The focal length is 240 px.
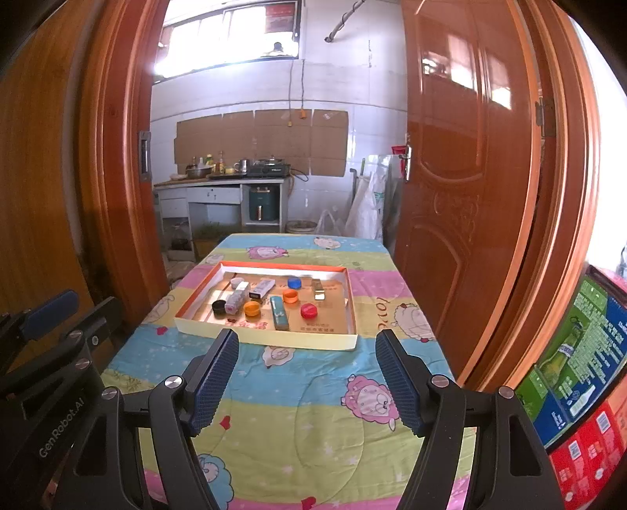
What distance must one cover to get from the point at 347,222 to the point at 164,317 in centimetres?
164.3

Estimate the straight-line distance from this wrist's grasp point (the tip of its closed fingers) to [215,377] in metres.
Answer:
0.060

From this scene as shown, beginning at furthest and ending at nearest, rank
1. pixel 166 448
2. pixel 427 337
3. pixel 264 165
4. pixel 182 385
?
pixel 264 165 → pixel 427 337 → pixel 182 385 → pixel 166 448

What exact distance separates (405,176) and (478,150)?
601mm

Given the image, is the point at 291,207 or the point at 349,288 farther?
the point at 291,207

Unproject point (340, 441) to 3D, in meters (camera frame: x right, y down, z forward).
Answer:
(0.035, 0.191, 0.217)

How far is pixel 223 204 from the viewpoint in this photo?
2.032 m

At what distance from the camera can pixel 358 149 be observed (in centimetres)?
206.3

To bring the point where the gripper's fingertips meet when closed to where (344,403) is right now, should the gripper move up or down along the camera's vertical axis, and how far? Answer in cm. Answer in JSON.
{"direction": "down", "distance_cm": 13.2}

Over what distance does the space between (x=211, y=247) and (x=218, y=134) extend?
3.764 feet

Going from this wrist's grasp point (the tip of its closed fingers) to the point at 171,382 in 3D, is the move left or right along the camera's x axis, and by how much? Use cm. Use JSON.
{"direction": "left", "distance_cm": 5.0}

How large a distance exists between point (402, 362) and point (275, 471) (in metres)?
0.207

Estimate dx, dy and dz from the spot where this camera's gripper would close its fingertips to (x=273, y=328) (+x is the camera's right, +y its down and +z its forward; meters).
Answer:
(-0.061, 0.063, 0.262)

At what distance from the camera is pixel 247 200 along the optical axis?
1.892m

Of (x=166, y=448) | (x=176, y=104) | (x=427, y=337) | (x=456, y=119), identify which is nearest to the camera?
(x=166, y=448)

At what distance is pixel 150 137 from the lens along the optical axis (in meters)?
0.347

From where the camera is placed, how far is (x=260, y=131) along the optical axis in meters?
2.013

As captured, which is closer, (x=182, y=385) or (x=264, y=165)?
(x=182, y=385)

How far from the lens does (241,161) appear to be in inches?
82.28

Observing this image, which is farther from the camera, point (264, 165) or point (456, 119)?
point (264, 165)

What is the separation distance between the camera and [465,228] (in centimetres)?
62.7

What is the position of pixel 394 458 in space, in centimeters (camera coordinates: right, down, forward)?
(9.3, 20.7, 19.2)

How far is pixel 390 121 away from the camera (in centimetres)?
191.6

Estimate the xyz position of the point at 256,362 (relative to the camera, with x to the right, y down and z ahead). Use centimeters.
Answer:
(-7.6, 13.4, 32.4)

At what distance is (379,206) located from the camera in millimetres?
1628

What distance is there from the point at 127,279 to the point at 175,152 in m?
2.418

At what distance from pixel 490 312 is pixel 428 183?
595mm
